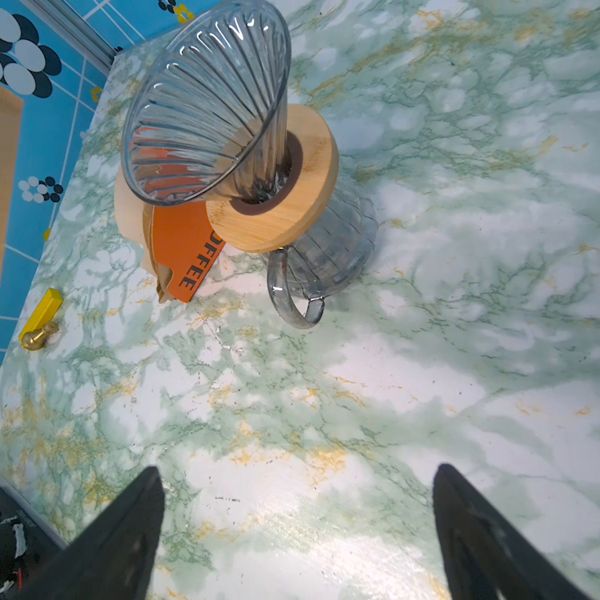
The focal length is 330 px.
Prompt: If the true camera distance of the orange tag at (187, 246) were mistakenly recorded as the distance of the jug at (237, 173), would the recorded value for the jug be too high or too low?
(1) too high (2) too low
Response: (1)

Prompt: To put the orange tag at (187, 246) at the image centre by turning the camera, should the camera turn right or left?
(1) left (2) right
Response: (1)

Prompt: If the camera focused exactly on the jug, would the orange tag at (187, 246) be blurred because it lies in front of the focus or behind the focus?
(1) behind the focus (2) in front of the focus
Response: (1)

